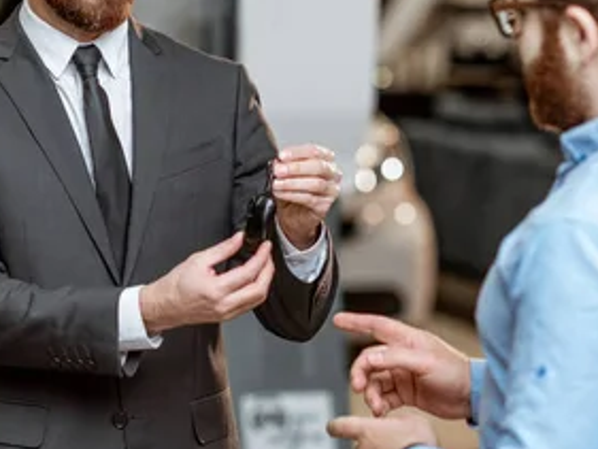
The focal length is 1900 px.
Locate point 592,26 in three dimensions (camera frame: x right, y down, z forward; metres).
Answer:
(0.29, -0.20, 1.89)

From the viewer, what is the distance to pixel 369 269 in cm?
781

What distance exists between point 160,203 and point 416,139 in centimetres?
1006

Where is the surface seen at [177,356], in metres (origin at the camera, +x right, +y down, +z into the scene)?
(-0.16, 0.18, 2.54)

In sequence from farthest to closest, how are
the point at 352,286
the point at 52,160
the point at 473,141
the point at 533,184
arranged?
the point at 473,141 > the point at 533,184 > the point at 352,286 > the point at 52,160

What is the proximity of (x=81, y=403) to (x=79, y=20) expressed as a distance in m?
0.50

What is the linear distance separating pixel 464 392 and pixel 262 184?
46cm

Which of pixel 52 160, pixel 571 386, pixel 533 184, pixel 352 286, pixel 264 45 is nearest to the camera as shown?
pixel 571 386

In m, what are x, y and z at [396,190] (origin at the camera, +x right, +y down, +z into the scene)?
(0.42, -0.15, 8.22)

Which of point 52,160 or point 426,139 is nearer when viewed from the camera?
point 52,160

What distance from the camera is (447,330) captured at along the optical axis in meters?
9.26

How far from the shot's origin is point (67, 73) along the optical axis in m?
2.48

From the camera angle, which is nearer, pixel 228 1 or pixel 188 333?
pixel 188 333

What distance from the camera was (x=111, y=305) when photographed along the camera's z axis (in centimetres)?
232

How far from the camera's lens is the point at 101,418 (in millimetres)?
2488

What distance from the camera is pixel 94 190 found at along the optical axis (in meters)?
2.45

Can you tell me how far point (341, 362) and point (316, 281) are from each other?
213 cm

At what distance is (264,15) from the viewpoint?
419 cm

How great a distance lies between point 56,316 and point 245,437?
2.19 m

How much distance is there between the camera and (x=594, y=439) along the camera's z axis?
1.83m

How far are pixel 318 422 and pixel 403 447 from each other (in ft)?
8.11

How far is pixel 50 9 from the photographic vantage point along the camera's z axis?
2461 millimetres

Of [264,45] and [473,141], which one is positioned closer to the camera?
[264,45]
